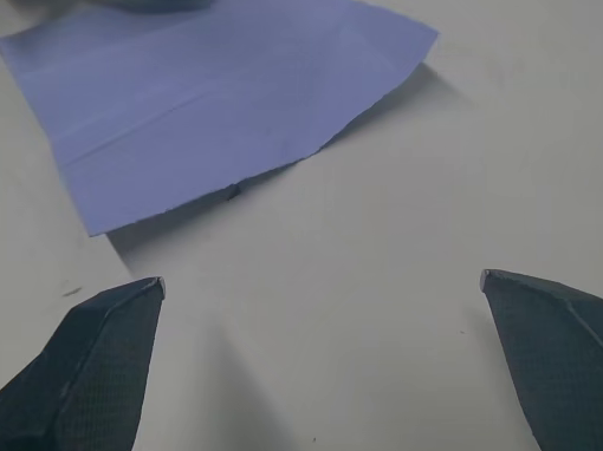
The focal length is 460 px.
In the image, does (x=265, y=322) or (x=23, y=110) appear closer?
(x=265, y=322)

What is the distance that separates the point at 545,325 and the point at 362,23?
0.154 m

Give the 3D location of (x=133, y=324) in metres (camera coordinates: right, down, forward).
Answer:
(-0.030, 0.017, 0.080)

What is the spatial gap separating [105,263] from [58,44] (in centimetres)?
11.8

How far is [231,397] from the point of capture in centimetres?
11.6

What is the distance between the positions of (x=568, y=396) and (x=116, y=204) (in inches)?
5.06

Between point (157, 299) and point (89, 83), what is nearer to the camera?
point (157, 299)

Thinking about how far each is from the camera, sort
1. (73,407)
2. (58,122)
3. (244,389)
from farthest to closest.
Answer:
1. (58,122)
2. (244,389)
3. (73,407)

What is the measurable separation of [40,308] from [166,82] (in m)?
0.099

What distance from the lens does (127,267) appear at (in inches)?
5.63

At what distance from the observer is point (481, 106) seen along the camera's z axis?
17.3 centimetres

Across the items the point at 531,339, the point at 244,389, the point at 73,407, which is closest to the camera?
the point at 73,407

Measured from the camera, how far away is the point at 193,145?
164mm

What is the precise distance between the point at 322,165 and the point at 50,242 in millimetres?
96

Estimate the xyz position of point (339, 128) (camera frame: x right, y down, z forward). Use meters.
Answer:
(0.014, -0.035, 0.168)

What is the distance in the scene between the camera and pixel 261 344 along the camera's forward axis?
0.407ft

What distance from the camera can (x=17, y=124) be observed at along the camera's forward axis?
0.183 meters

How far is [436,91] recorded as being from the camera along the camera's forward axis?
0.178m

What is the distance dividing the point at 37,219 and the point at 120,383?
108 mm

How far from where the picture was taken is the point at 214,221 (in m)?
0.150

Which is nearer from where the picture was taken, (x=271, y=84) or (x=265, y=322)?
(x=265, y=322)

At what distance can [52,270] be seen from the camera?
0.479 ft

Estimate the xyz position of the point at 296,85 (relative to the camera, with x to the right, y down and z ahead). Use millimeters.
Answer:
(-2, -54, 182)
